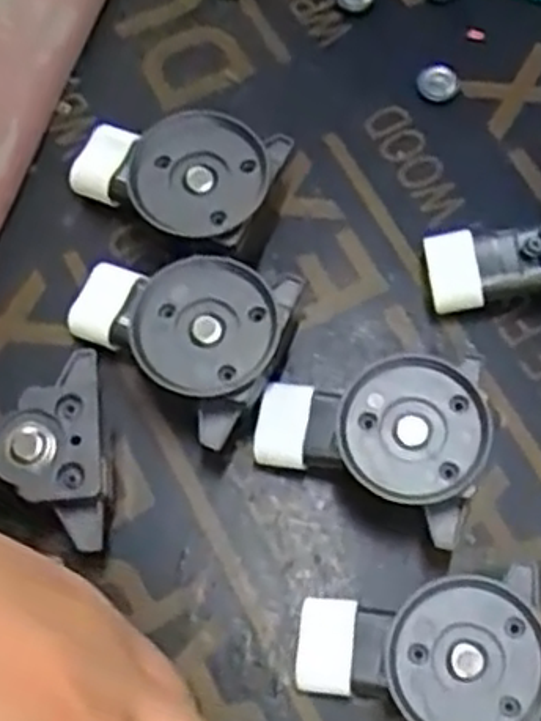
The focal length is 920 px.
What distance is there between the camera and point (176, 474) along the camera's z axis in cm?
27.9

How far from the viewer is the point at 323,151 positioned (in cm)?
32.0

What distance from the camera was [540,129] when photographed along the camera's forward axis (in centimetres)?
32.2

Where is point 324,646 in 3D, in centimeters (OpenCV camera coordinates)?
(1.5, 8.0, 25.2)

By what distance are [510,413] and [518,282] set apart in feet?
0.14

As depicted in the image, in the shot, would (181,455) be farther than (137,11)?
No

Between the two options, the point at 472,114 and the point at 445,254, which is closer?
the point at 445,254

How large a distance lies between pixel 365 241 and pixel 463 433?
0.271 feet

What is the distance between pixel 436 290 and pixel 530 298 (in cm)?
3.2

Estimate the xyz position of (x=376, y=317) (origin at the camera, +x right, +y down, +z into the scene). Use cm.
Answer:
(3.4, -1.4, 29.6)

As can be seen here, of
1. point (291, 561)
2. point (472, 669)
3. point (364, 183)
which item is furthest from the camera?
point (364, 183)

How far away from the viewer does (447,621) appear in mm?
236

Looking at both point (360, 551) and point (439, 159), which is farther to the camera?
point (439, 159)

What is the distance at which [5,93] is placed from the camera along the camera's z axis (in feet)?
1.06

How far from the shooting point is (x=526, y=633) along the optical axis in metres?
0.23

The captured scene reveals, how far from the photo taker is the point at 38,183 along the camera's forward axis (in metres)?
0.32

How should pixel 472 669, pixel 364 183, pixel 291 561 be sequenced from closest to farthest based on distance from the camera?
pixel 472 669, pixel 291 561, pixel 364 183

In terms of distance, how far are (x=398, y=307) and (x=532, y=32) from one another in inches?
4.85

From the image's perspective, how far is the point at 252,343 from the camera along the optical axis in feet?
0.87

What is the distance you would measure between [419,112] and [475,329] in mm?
84

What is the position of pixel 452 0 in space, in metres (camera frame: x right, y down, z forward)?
(0.067, -0.131, 0.338)

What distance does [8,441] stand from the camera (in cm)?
26.0
